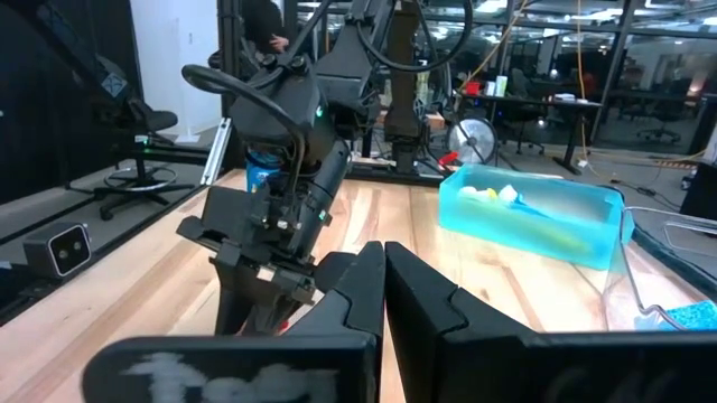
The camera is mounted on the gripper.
> Estimate the distance between the camera and point x=617, y=376.
Approximately 0.04 m.
> Estimate the distance between the camera and point x=103, y=41.
Approximately 3.06 m.
> Estimate the distance between the camera and point x=419, y=373.
Approximately 0.07 m.
> Estimate the distance between the camera and point x=430, y=227.
Approximately 0.57 m.
> Estimate the distance between the camera and point x=555, y=56.
Approximately 3.99 m.
> Estimate the distance between the camera and point x=551, y=57.
Approximately 3.99 m.
> does point x=503, y=57 sit further than 10 m away from the lens
no
